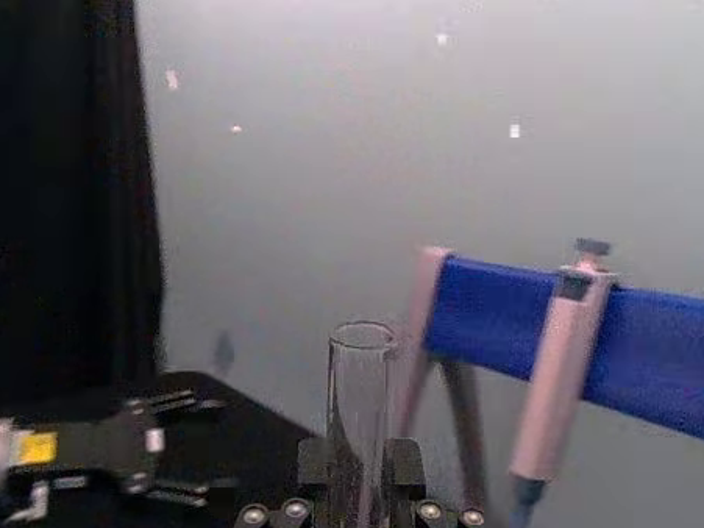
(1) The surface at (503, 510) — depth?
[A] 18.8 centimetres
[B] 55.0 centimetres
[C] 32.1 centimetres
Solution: B
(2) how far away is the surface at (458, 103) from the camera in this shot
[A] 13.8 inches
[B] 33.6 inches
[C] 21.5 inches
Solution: C
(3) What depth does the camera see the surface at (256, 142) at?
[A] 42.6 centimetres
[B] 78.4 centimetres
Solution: B
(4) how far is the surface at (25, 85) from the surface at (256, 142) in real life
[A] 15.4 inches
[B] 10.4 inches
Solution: A
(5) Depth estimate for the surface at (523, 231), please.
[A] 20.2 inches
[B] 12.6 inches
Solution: A
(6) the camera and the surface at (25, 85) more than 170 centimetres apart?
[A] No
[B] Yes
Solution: A
